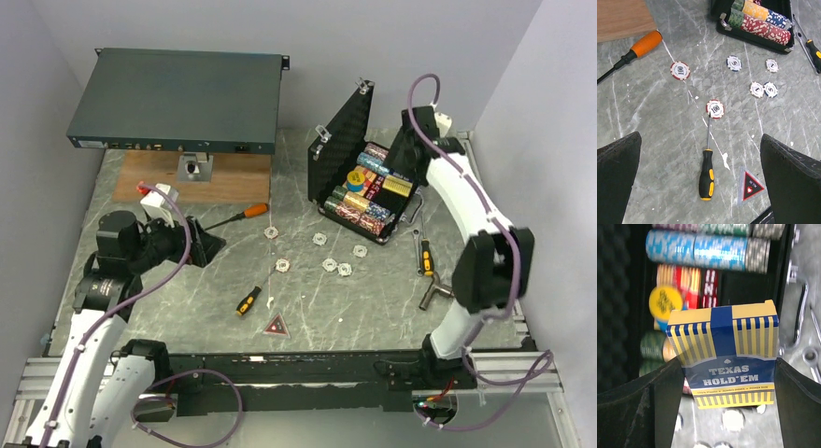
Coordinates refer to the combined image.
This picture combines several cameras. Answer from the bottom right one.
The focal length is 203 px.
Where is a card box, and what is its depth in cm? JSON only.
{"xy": [721, 341], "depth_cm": 12.2}
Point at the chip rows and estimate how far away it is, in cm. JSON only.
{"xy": [708, 249], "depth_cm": 26.0}
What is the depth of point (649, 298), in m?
0.29
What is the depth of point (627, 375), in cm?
30.9
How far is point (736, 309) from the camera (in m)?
0.12
